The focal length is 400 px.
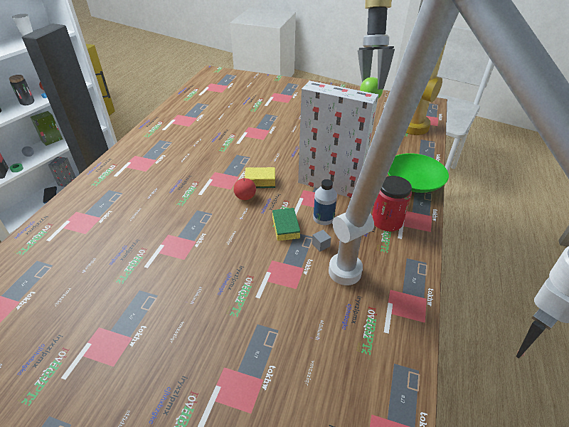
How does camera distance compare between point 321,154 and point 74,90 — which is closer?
point 321,154

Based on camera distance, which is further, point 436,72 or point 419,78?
point 436,72

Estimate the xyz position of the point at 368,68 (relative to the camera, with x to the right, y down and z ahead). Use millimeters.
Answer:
(231, -397, 1092)

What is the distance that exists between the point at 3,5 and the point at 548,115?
239.8 centimetres

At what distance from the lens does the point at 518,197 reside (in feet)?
7.969

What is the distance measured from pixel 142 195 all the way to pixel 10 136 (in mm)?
1482

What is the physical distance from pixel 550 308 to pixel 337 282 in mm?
514

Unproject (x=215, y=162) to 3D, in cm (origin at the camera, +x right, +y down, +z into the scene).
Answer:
(-23.0, -17.0, 133.3)

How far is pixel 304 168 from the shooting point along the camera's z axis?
47.51 inches

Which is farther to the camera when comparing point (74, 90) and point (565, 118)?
point (74, 90)

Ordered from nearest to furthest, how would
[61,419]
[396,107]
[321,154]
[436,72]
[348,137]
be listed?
1. [396,107]
2. [61,419]
3. [348,137]
4. [321,154]
5. [436,72]

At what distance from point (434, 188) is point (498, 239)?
125.2 cm

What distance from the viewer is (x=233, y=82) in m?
1.791

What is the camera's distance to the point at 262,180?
1.213 m

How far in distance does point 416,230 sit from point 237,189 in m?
0.516

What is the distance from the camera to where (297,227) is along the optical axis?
106.5 centimetres

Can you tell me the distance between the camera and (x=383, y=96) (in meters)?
1.697

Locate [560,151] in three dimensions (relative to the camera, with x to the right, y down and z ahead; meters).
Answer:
(0.291, -0.065, 0.419)

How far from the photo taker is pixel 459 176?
2.584 m

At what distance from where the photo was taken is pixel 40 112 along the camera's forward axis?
226.2 centimetres

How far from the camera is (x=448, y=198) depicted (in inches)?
95.28

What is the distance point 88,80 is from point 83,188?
4.327ft

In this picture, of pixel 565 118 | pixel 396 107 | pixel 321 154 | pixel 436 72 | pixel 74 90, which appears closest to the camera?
pixel 565 118
